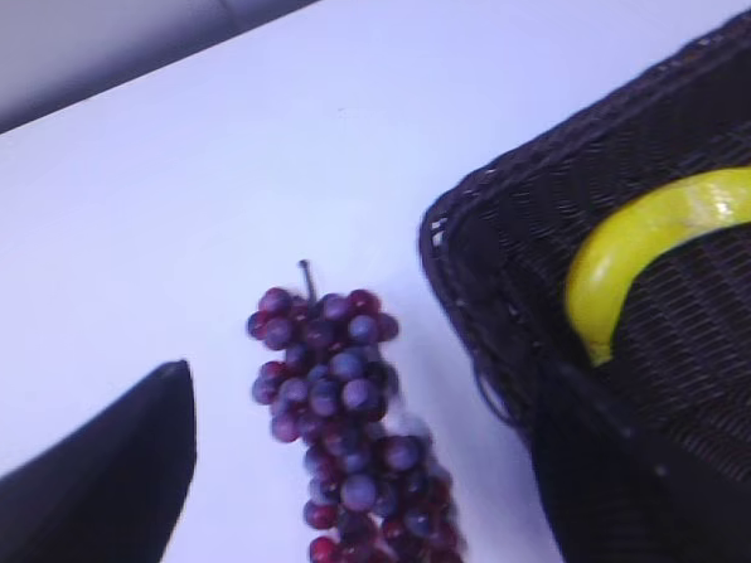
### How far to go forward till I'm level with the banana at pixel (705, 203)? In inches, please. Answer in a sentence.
Counting only the direction the gripper points, the banana at pixel (705, 203) is ahead of the jaw tips by 9.4 inches.

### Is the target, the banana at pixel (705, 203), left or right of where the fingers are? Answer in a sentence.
The side of the gripper that the banana at pixel (705, 203) is on is the right.

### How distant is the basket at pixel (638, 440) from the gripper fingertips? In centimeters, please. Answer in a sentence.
Measured at the fingertips, my distance to the basket at pixel (638, 440) is 5.0 centimeters.

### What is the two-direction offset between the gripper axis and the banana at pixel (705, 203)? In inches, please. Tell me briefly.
Go 7.7 inches to the right and 1.2 inches down.

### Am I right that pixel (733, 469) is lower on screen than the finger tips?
Yes.

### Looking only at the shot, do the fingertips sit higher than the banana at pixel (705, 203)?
No.

